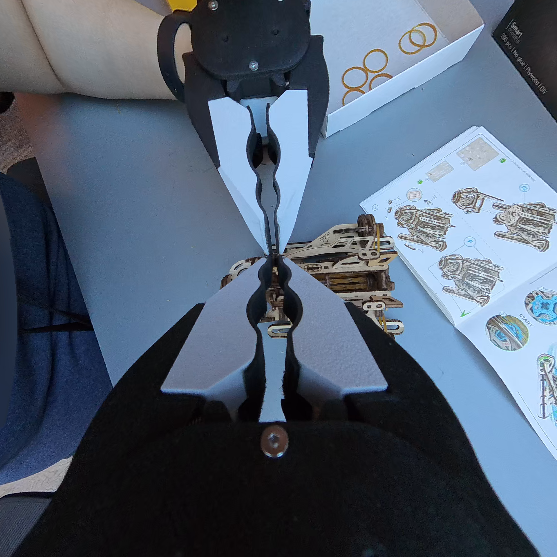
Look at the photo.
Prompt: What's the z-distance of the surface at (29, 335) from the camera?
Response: 23.6 cm

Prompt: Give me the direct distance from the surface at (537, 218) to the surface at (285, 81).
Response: 26.1 cm

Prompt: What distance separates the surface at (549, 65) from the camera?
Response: 22.0 cm

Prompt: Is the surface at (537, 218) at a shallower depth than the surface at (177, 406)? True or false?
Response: false

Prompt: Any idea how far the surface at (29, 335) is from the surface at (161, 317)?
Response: 12.3 cm

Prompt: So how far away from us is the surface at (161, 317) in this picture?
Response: 26.6 cm

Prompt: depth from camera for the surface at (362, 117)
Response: 25.8 cm

